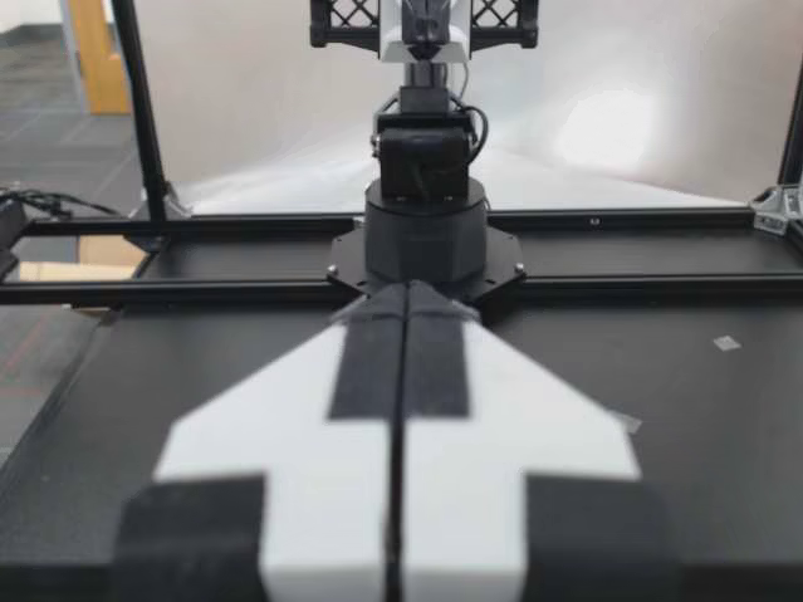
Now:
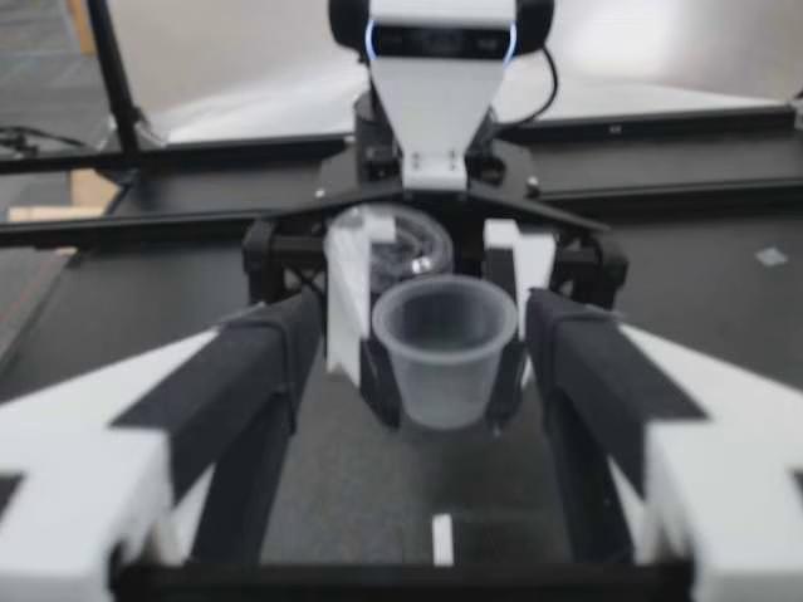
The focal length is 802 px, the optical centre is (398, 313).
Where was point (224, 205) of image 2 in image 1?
[243, 274]
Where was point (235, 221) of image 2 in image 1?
[256, 289]
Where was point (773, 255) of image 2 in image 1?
[728, 342]
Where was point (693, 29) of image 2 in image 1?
[665, 137]
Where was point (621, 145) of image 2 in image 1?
[600, 236]
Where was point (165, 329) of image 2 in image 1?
[192, 385]
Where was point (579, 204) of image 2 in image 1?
[561, 288]
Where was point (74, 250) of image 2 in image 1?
[107, 310]
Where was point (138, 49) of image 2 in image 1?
[171, 131]
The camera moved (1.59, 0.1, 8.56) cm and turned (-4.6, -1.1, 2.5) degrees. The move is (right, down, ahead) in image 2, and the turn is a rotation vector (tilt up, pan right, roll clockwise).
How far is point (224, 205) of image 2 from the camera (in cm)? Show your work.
Match in image 1: (243, 274)
Lens distortion: small
Without the rotation = (243, 274) rotated by (4.6, 1.1, -2.5) degrees = (255, 216)
Parallax in x = 255 - 224 = 31 px
Pixels from centre = 255 - 398 = -143 px
Depth = (focal length · move right - pixels from centre · move ahead) / parallax = (802 · 1.59 - (-143) · 8.56) / 31 = (1275.18 - (-1224.08)) / 31 = 2499.26 / 31 = 80.6 cm
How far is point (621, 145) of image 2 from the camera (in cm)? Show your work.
Match in image 1: (600, 236)
Lens distortion: small
Without the rotation = (600, 236) rotated by (4.6, 1.1, -2.5) degrees = (614, 161)
Parallax in y = 161 - 145 = 16 px
Pixels from centre = 161 - 313 = -152 px
Depth = (focal length · move down - pixels from centre · move ahead) / parallax = (802 · 0.1 - (-152) · 8.56) / 16 = (80.2 - (-1301.12)) / 16 = 1381.32 / 16 = 86.3 cm
